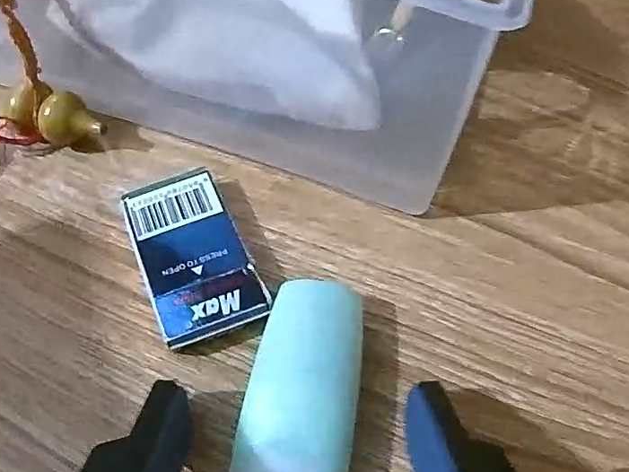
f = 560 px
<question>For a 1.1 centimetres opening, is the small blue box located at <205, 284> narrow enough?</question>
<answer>no</answer>
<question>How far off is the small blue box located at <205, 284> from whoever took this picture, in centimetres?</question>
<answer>about 13.6 centimetres</answer>
